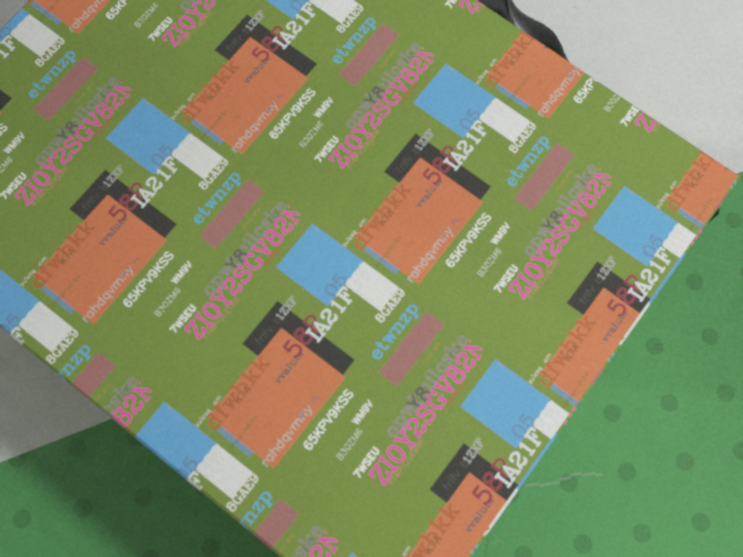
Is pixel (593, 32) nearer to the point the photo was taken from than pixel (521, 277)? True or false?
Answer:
False
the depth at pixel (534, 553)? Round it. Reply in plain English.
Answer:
The estimated depth of pixel (534, 553) from the camera is 30 cm.
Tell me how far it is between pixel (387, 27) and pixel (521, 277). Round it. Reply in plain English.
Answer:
Between pixel (387, 27) and pixel (521, 277), the distance is 9 cm.
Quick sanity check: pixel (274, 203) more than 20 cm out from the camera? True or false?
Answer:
True
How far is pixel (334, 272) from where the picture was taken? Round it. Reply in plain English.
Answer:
From where the picture was taken, pixel (334, 272) is about 27 cm away.
